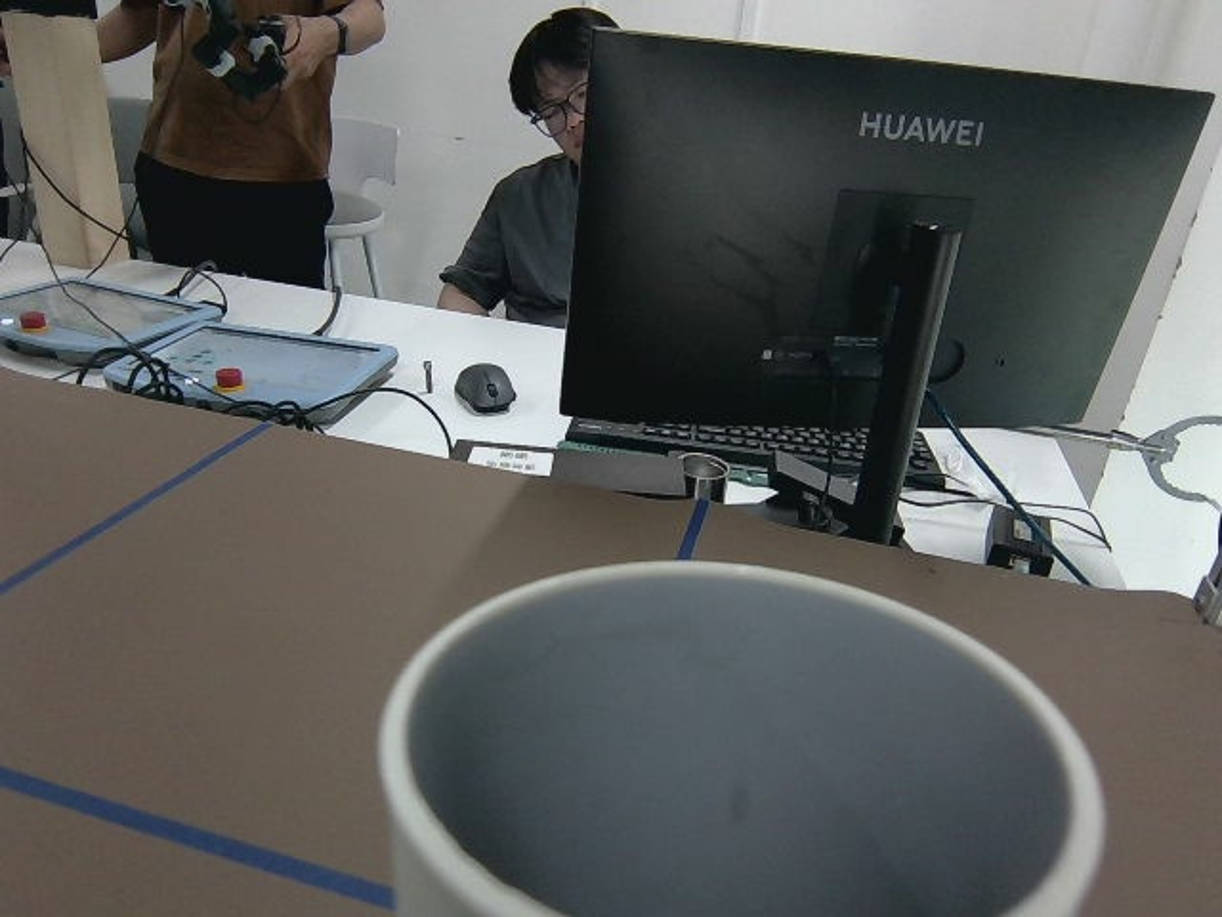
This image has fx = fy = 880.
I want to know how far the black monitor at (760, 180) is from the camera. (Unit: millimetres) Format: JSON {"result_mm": 701}
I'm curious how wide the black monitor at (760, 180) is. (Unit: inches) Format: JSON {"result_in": 12.3}
